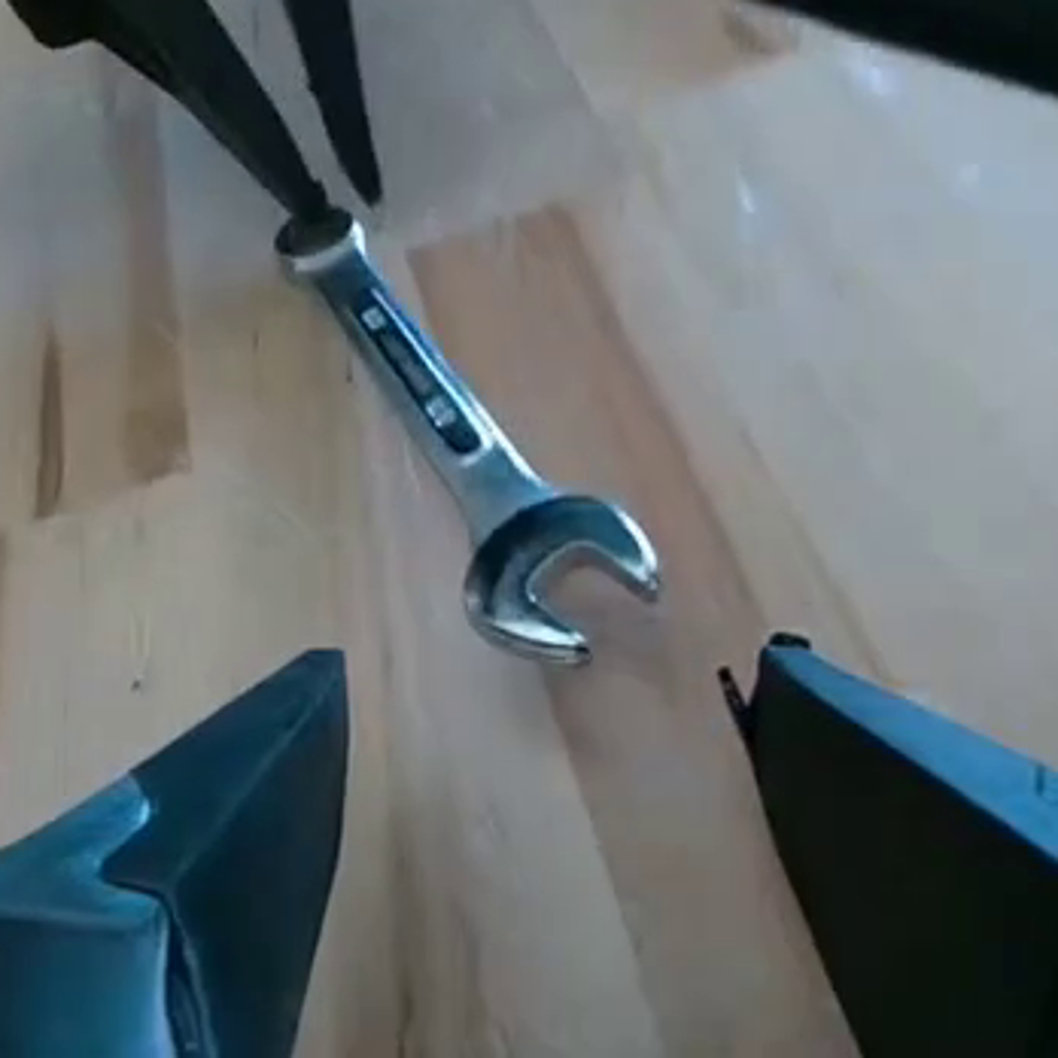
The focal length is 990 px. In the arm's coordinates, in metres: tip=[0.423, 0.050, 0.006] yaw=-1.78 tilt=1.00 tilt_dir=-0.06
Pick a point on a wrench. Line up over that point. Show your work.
Wrench: pixel (548, 530)
Going straight down, the gripper lands at: (575, 742)
Gap right in the image ≈ -0.002 m
Gap up in the image ≈ 0.030 m
Image right, in the arm's axes = (cos(yaw), sin(yaw)) = (cos(-1.78), sin(-1.78)) = (-0.208, -0.978)
Image up, in the arm's axes = (-sin(yaw), cos(yaw)) = (0.978, -0.208)
Move = gap right × image right + gap up × image up = -0.002 × (-0.208, -0.978) + 0.030 × (0.978, -0.208) = (0.030, -0.004) m
Target = tip + move = (0.423, 0.050) + (0.030, -0.004) = (0.453, 0.046) m
Length of the move = √(0.030² + (-0.004)²) = 0.030 m
Already lined up (within 0.02 m)? 0.030 ≥ 0.02, so no
